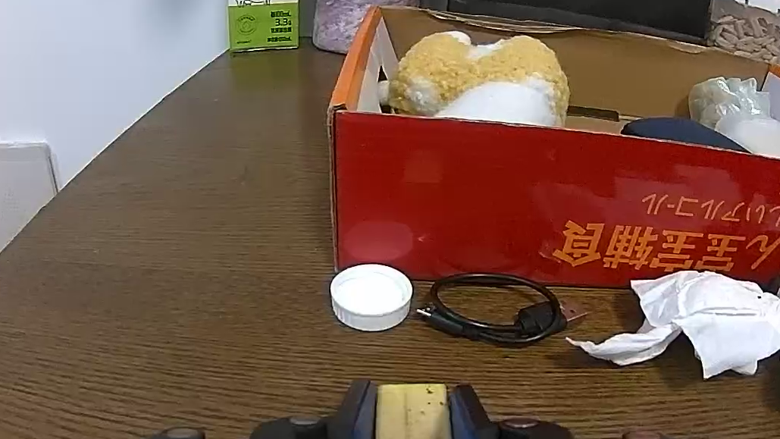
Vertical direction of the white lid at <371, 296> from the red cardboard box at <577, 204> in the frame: down
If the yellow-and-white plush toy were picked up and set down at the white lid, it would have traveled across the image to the left.
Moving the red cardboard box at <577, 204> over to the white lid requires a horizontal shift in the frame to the left.
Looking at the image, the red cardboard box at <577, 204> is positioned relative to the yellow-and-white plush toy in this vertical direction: down.
